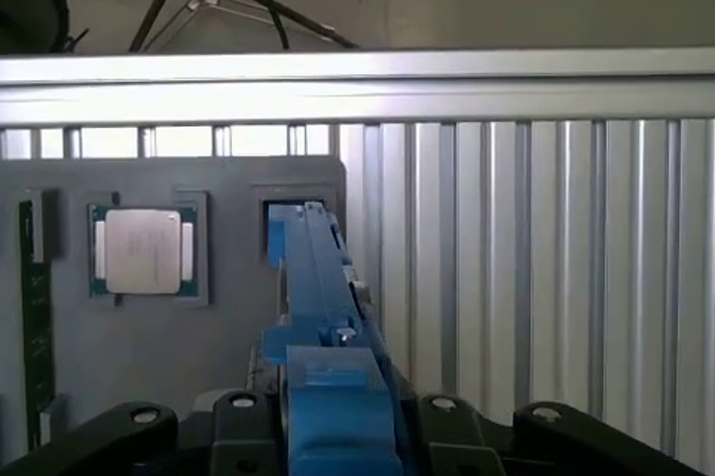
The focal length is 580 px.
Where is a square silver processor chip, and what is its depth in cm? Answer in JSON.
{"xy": [141, 237], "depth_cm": 28.7}
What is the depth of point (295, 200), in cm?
29.9
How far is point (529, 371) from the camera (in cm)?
31.0
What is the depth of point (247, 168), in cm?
30.1
